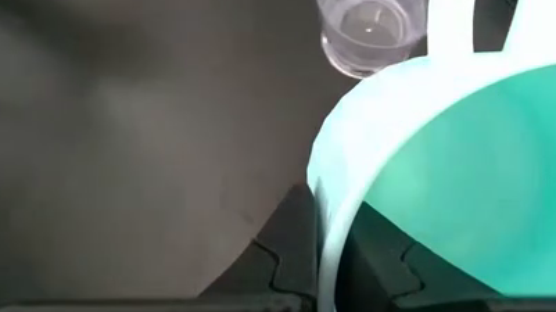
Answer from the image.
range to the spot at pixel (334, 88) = 32.9 cm.
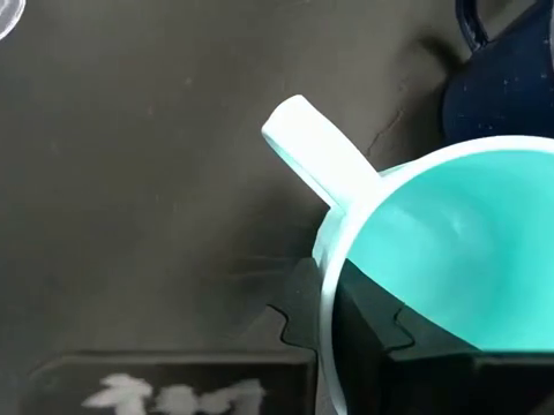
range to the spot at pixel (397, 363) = 5.3 cm.
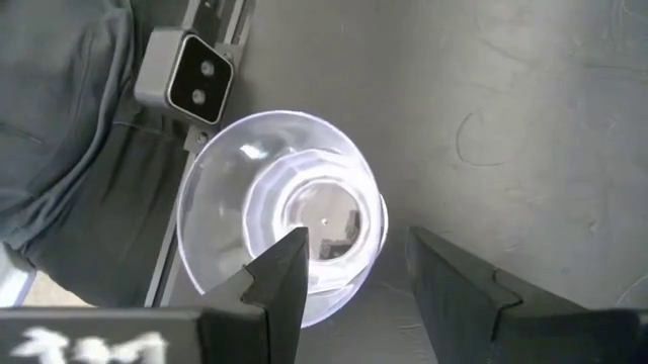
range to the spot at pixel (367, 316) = 17.7 cm.
